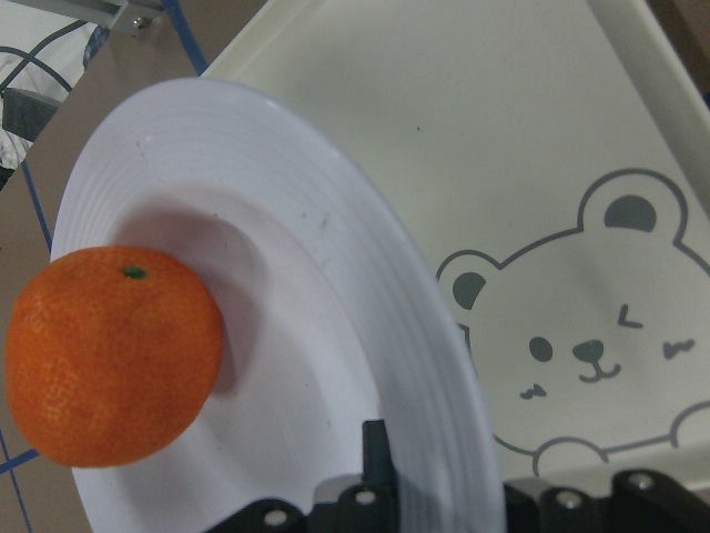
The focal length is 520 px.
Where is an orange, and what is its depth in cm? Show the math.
Location: (114, 339)
Opposite edges: (113, 247), (113, 464)
Size in pixels = 464 - 247 = 217 px
Physical size ≈ 7.5 cm
Depth = focal length * physical size / size in pixels = 520 * 7.5 / 217 = 18.0 cm
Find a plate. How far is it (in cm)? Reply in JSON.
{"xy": [201, 171], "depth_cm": 16.1}
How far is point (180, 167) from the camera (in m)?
0.17
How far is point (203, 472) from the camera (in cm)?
20.3
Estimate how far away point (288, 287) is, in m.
0.17
